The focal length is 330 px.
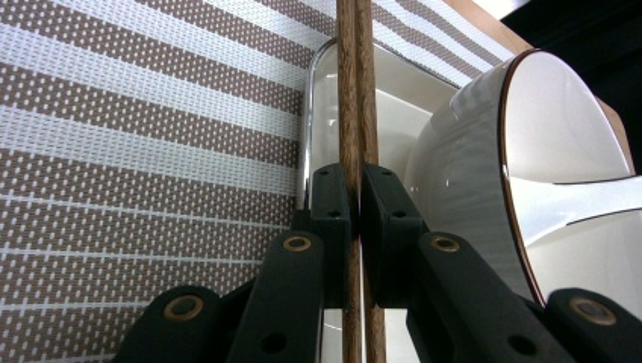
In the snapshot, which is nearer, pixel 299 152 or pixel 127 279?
pixel 127 279

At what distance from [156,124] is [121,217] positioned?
30mm

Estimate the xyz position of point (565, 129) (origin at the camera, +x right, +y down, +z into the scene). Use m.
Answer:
(0.109, -0.023, 0.145)

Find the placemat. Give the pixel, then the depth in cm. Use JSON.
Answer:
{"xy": [137, 152], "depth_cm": 9.8}

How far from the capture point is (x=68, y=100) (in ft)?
0.298

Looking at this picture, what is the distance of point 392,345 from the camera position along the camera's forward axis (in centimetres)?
13.0

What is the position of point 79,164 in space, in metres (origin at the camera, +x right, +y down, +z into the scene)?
(-0.066, -0.005, 0.089)

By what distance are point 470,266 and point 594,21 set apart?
4.433ft

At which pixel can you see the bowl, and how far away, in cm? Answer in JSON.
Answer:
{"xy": [485, 182], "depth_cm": 8.7}

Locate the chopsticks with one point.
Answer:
(356, 91)

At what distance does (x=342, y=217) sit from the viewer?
7.8 centimetres

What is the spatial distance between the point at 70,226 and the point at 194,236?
32 mm

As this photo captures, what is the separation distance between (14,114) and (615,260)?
221mm

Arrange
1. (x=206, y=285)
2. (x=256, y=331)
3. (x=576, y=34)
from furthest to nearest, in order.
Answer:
1. (x=576, y=34)
2. (x=206, y=285)
3. (x=256, y=331)

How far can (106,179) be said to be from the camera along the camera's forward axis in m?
0.092

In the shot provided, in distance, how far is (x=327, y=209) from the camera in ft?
0.267

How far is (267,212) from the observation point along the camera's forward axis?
0.384ft

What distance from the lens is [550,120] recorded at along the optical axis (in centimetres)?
14.3

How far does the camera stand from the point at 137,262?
0.092 m

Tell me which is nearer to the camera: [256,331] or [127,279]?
[256,331]
